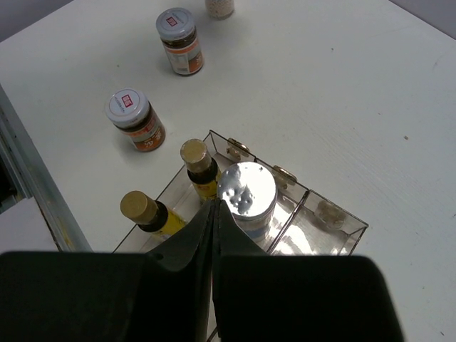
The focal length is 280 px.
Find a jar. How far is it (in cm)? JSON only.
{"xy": [174, 24], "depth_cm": 43.7}
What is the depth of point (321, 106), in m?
0.47
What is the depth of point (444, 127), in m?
0.43
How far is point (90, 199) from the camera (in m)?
0.45
